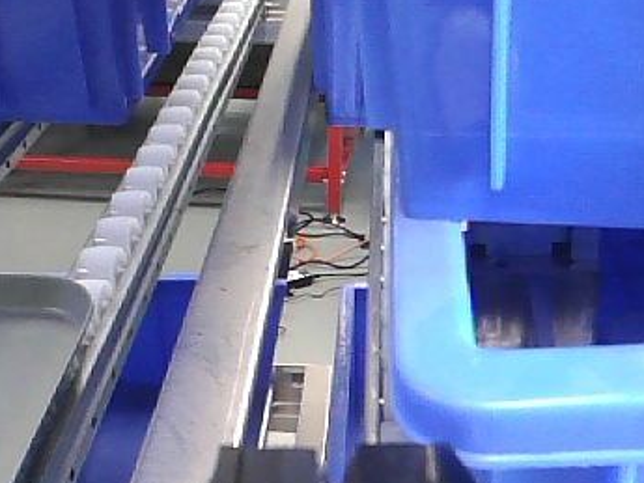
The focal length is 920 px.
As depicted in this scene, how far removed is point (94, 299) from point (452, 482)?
42.3 centimetres

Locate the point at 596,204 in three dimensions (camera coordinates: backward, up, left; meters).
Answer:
(-0.235, 0.010, -0.070)

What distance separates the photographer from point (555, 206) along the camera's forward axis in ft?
0.777

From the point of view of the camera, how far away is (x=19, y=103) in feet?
2.256

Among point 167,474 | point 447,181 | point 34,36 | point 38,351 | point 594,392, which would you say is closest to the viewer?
point 594,392

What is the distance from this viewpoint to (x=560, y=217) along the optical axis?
0.238m

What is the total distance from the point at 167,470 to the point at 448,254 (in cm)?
16.4

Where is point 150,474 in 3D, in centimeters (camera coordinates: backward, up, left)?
(-34.2, -8.7, 6.4)

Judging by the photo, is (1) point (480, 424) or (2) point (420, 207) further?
(2) point (420, 207)

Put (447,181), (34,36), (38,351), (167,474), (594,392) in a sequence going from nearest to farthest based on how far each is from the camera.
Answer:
(594,392), (447,181), (167,474), (38,351), (34,36)

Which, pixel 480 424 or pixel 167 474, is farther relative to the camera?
pixel 167 474

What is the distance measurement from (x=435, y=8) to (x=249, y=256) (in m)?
0.287

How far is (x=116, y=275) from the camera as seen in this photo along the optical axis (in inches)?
21.22

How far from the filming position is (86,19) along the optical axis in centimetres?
66.2

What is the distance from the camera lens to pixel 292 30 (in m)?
0.862

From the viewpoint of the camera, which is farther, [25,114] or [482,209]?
[25,114]

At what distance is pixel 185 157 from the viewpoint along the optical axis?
0.693 m

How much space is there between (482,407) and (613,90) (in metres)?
0.088

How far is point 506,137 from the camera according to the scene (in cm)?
22.9

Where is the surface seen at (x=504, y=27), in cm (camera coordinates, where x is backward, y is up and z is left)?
(-21.3, 4.9, -4.2)

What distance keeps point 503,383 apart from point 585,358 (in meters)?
0.019

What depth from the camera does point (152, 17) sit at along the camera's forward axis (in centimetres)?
74.9

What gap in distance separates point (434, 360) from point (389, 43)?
0.273 ft
